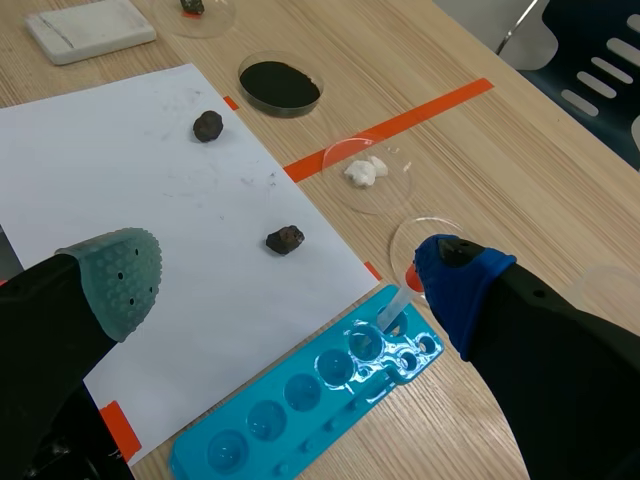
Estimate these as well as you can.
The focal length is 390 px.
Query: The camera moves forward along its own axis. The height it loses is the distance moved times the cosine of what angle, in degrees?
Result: 32°.
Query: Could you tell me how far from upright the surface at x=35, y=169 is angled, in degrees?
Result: 90°.
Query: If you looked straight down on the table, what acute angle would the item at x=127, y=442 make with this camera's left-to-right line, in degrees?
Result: 53°.
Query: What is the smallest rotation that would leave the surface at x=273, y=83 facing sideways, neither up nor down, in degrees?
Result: 89°.
